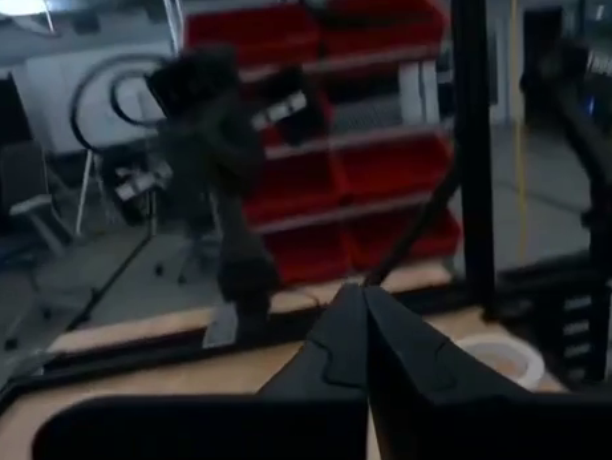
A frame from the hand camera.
(1) Give the 3D distance separating the spot at pixel (563, 202) and the spot at pixel (68, 313).
Solution: 3.58 m.
(2) depth from camera for the spot at pixel (23, 325)
Solution: 2.70 m.
(3) Check which of the spot at pixel (382, 89) and the spot at pixel (422, 217) is farther from the camera.
Solution: The spot at pixel (382, 89).
(4) Estimate, in the real 3D scene, the distance from the spot at pixel (422, 217) to the spot at pixel (327, 165).
Solution: 1.40 m.
(5) Let me know the depth of the spot at pixel (563, 202).
Solution: 3.19 m.
(6) Where along the depth axis is the spot at pixel (327, 165), counting from the camera?
Solution: 2.00 m.
(7) What distance separates the spot at pixel (68, 313) from the camera?
Solution: 2.79 m.
(8) i need the depth for the spot at pixel (21, 435)
Solution: 0.57 m.
